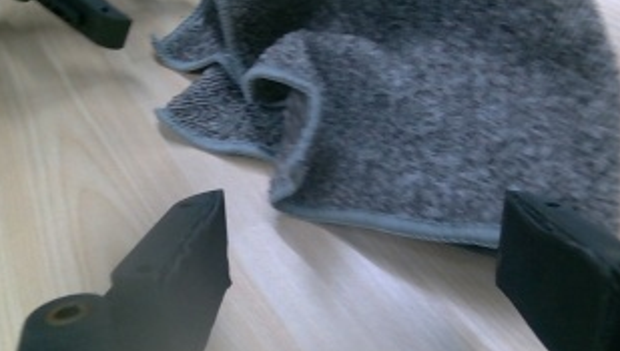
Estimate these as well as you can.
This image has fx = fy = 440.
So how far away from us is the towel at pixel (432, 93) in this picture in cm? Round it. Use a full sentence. The depth at the towel at pixel (432, 93) is 15 cm.
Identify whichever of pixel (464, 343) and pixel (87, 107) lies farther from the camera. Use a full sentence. Given pixel (464, 343) and pixel (87, 107), the farther one from the lens is pixel (87, 107).
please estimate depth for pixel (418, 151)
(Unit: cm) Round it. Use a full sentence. Relative to the camera, pixel (418, 151) sits at a depth of 14 cm.
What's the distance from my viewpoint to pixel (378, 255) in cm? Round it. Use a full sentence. Pixel (378, 255) sits 15 cm from the camera.
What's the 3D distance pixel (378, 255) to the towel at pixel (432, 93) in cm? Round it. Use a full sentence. The distance separating pixel (378, 255) and the towel at pixel (432, 93) is roughly 6 cm.
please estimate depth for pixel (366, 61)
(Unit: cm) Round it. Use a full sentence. The estimated depth of pixel (366, 61) from the camera is 17 cm.
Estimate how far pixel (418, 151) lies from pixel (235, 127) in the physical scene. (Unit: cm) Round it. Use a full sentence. Measured in 3D, the distance from pixel (235, 127) to pixel (418, 151) is 8 cm.
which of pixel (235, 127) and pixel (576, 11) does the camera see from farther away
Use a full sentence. When pixel (235, 127) and pixel (576, 11) are compared by camera distance, the farther is pixel (235, 127).
